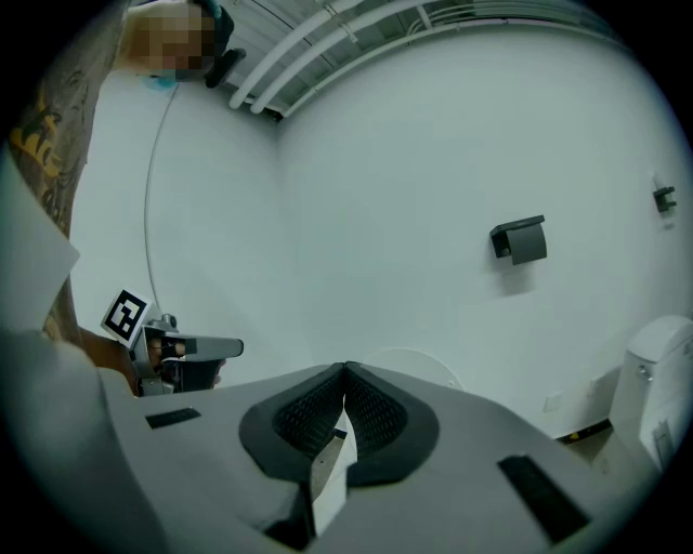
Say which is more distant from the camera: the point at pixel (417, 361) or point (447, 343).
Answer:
Point (447, 343)
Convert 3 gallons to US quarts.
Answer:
Three US gallons equal 12 US quarts.
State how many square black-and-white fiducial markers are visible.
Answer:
Just one
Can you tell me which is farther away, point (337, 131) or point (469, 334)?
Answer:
Point (337, 131)
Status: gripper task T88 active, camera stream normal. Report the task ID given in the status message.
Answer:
The task ID is T88.
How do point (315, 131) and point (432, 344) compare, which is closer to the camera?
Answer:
Point (432, 344)
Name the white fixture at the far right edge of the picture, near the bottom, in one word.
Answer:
Toilet
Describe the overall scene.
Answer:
A fisheye view shows a white-walled bathroom with pipes along the ceiling and dark fixtures mounted on the wall. A gripper with dark textured fingers fills the bottom of the view, and a person on the left, whose face is blurred out, is holding another device with a marker on it.
